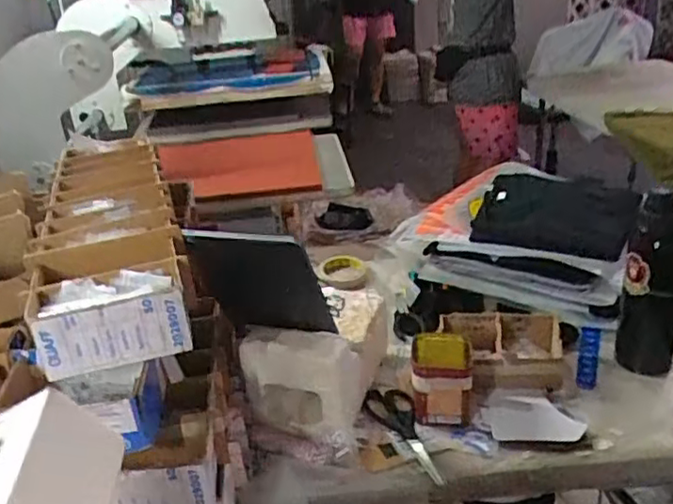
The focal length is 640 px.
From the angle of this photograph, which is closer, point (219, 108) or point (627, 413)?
point (627, 413)

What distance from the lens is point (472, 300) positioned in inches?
44.91

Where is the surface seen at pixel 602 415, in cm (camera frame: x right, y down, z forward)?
(36.1, 22.2, 89.9)

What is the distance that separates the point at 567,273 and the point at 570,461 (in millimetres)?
358

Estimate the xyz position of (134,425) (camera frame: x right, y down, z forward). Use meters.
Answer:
(-0.208, 0.179, 0.650)

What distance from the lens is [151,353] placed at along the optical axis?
659 mm

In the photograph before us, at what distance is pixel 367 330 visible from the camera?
923 mm

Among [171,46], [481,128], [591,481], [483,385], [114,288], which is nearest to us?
[114,288]

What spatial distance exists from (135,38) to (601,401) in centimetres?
167.1

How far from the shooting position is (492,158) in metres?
2.574

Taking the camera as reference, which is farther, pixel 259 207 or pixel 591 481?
pixel 259 207

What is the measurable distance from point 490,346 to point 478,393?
5.17 inches

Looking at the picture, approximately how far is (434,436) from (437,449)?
2.4 centimetres

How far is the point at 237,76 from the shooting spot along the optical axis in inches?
80.95

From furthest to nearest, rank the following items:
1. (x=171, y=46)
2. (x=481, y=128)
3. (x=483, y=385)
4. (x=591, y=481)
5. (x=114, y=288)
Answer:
(x=481, y=128) > (x=171, y=46) > (x=483, y=385) > (x=591, y=481) > (x=114, y=288)

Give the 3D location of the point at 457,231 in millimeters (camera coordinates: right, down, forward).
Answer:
(226, -38, 1220)

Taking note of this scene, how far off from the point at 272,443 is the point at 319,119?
1313 millimetres

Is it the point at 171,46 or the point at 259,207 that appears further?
the point at 171,46

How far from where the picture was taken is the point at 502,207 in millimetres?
1180

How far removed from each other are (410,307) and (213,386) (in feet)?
1.604

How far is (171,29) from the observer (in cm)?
203.8

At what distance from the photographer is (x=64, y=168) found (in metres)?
1.061

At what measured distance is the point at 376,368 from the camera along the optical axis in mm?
965
